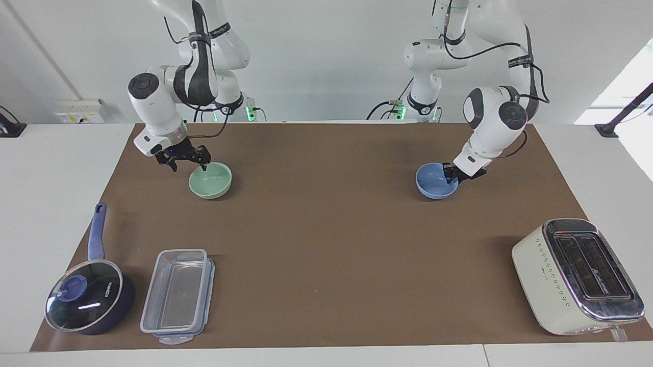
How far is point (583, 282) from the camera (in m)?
0.730
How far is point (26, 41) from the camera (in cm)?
154.1
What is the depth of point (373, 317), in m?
0.829
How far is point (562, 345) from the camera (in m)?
0.801
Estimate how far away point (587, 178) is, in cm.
112.6
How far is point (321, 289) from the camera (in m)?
0.872
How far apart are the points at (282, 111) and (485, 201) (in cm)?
136.3
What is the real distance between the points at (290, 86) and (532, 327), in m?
1.586
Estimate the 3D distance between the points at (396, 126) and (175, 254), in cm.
90.6
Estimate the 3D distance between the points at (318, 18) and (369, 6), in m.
0.250
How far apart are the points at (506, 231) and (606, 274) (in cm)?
26.8
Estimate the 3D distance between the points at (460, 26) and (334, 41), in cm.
74.9
